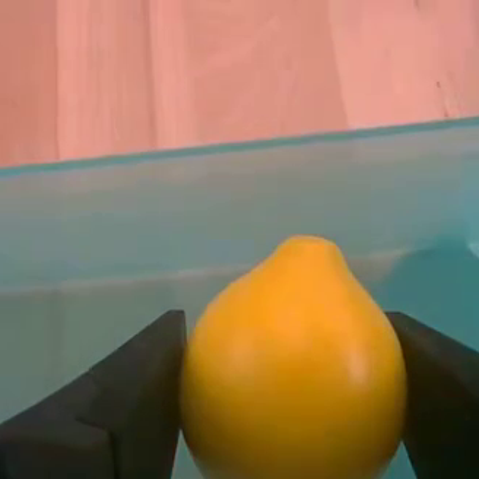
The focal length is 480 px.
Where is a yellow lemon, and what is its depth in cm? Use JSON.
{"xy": [292, 383], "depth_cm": 7.8}
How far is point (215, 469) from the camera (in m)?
0.085
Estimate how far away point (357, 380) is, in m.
0.079
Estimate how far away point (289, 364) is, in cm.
7.9
